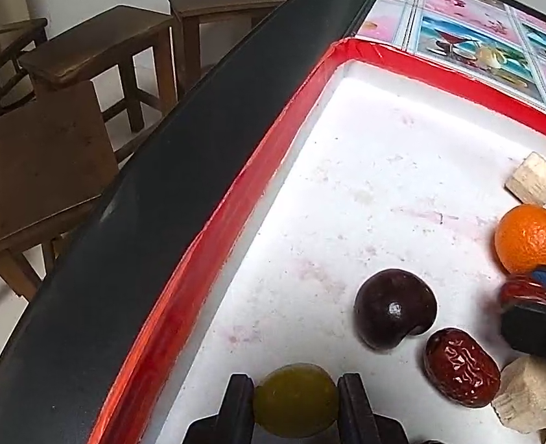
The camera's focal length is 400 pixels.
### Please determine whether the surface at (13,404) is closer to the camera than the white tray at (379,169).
Yes

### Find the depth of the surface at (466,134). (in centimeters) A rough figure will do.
23 cm

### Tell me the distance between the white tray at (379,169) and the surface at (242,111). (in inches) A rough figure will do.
3 in

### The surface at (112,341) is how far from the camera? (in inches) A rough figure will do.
5 in

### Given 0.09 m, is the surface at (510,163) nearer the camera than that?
No

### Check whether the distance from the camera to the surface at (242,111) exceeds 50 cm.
No

